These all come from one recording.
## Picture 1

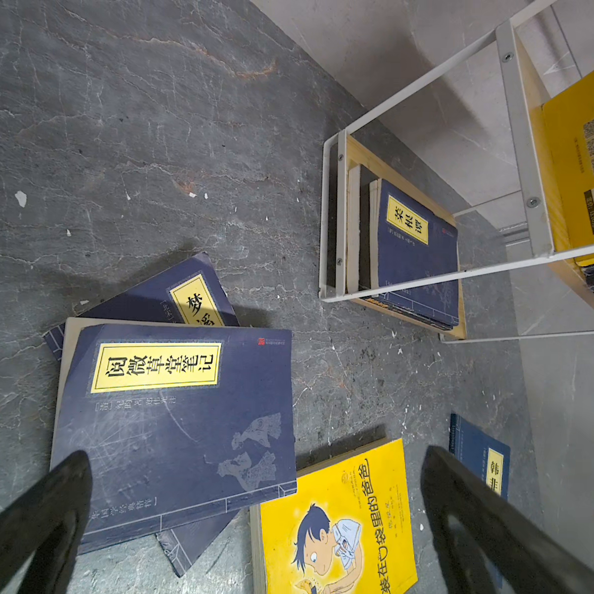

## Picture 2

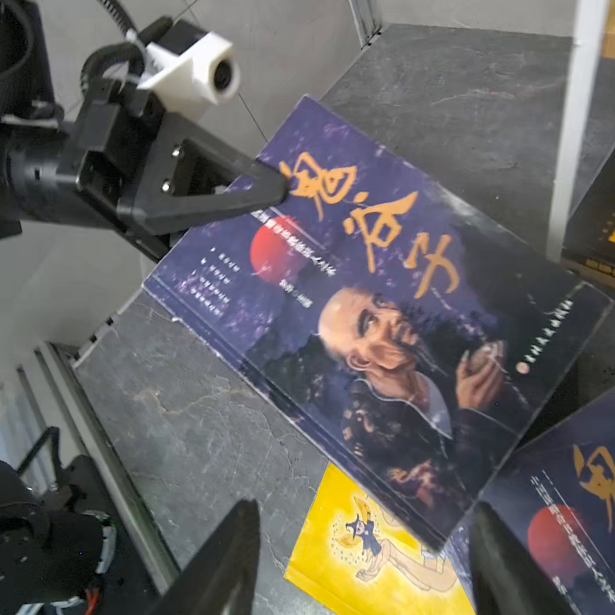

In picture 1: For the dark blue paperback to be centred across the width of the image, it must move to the right.
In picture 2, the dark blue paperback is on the right.
